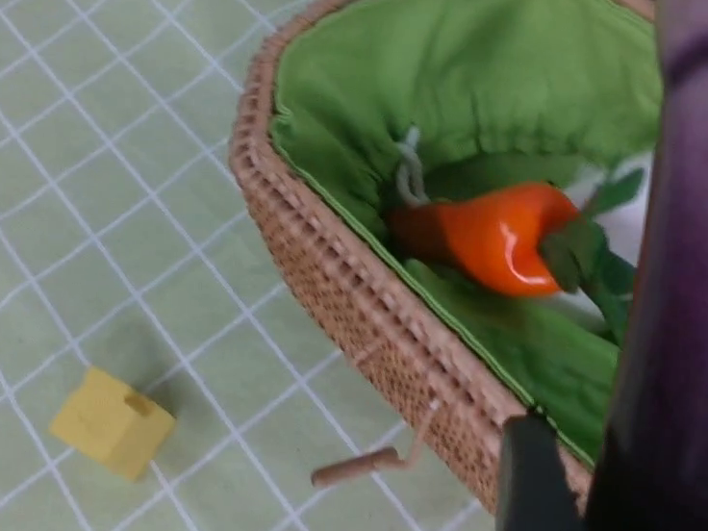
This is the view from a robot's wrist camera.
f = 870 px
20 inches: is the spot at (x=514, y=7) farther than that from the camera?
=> no
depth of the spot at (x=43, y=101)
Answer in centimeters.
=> about 54 centimeters
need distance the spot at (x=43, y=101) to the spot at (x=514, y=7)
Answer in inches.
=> about 12 inches
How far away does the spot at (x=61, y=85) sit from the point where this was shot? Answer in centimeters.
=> about 54 centimeters
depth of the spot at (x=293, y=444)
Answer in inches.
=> about 16 inches
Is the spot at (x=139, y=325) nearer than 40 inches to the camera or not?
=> yes
